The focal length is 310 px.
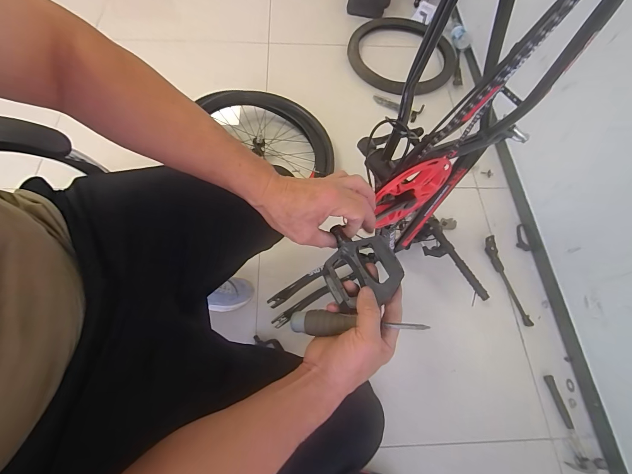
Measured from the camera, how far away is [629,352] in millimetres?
738

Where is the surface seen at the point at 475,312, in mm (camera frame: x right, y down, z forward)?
(469, 224, 907)

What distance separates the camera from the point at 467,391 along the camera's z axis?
2.681 feet

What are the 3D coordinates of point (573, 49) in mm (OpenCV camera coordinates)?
(300, -219, 359)

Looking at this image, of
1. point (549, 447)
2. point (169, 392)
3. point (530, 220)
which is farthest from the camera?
point (530, 220)

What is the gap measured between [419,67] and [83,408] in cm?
55.9

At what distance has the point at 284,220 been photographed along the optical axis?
36.1cm

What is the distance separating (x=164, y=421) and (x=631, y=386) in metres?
1.006

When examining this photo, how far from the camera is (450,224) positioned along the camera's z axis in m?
1.048

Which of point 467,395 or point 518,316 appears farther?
point 518,316

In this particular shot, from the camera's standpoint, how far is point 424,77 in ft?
4.355

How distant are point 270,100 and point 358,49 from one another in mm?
536

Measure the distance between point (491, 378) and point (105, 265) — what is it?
92.5 centimetres

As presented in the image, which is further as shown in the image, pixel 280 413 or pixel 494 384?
pixel 494 384

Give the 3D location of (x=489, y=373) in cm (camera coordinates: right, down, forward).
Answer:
(46.8, 36.9, 83.3)

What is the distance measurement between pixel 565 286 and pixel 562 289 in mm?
13

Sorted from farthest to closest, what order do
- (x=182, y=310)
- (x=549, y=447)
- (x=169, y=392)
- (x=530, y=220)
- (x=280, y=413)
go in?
1. (x=530, y=220)
2. (x=549, y=447)
3. (x=182, y=310)
4. (x=169, y=392)
5. (x=280, y=413)

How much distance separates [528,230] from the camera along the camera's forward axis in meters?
1.029

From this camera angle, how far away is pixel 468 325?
2.912 feet

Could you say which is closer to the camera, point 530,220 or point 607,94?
point 607,94

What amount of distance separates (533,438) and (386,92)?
124.5cm

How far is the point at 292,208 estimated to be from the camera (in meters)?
0.355

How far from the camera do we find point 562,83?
2.959 feet
